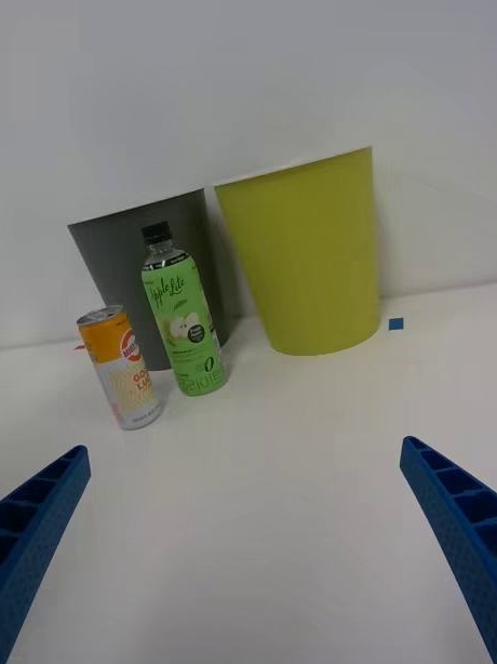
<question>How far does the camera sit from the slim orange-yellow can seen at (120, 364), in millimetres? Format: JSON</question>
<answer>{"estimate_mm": 448}</answer>
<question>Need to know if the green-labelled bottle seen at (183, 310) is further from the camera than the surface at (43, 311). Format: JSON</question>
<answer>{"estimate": false}</answer>
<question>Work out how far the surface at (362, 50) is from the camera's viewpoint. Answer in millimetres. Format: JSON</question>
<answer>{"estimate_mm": 524}</answer>
